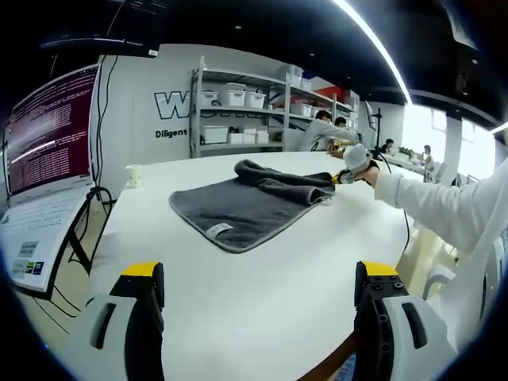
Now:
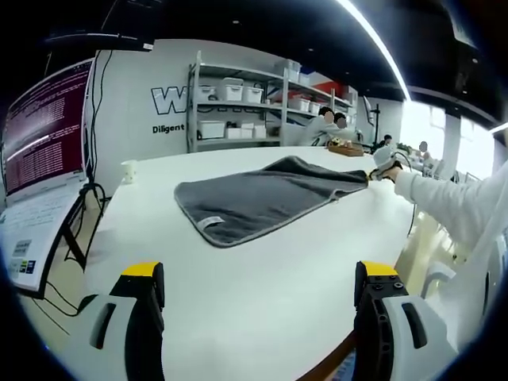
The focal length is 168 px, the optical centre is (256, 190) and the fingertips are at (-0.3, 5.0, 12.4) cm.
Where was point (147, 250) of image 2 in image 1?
[151, 254]
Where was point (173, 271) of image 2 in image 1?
[177, 274]
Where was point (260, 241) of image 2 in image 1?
[267, 244]
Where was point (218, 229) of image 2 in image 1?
[223, 235]
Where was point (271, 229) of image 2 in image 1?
[277, 231]
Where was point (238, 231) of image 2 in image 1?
[249, 235]
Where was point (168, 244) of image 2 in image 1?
[172, 248]
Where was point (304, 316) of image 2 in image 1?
[305, 316]
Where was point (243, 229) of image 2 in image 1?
[253, 233]
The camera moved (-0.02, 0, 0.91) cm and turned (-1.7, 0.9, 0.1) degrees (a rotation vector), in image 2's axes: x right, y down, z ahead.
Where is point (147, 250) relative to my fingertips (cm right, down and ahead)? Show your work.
Match in image 1: (151, 254)
Lens distortion: too large to triangulate
Estimated depth ≈ 24.1 cm
Right of the camera ≈ -19.7 cm
Down from the camera ≈ 10.8 cm
From the fingertips = (right, down, depth) − fingertips = (-19.7, 10.8, 24.1) − (-0.3, 5.0, 12.4) = (-19.4, 5.8, 11.7) cm
Between the fingers? no
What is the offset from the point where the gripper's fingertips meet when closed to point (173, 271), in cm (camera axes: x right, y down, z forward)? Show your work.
Match in image 1: (177, 274)
Lens distortion: too large to triangulate
Estimated depth ≈ 21.2 cm
Right of the camera ≈ -12.7 cm
Down from the camera ≈ 12.3 cm
From the fingertips = (right, down, depth) − fingertips = (-12.7, 12.3, 21.2) − (-0.3, 5.0, 12.4) = (-12.4, 7.3, 8.8) cm
Between the fingers? no
